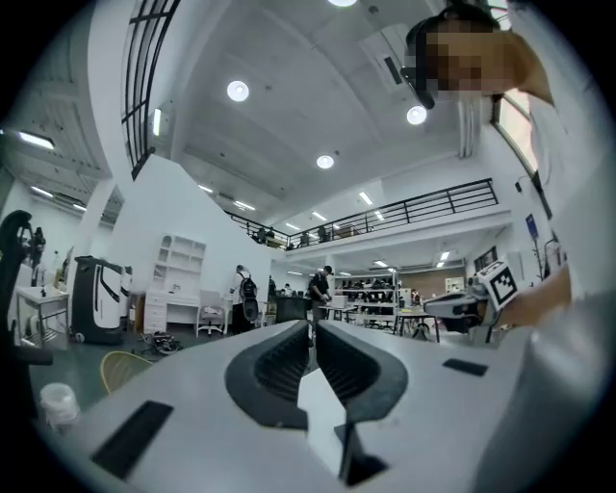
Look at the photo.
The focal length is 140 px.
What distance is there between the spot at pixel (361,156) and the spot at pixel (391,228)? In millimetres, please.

3043 millimetres.

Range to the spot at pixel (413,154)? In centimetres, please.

371.7 centimetres.

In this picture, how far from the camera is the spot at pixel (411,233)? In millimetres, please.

3284 millimetres.

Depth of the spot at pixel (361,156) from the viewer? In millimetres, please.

4645 millimetres.

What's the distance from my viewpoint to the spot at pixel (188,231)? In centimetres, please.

258.7 centimetres.

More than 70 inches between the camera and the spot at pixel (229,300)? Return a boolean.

True

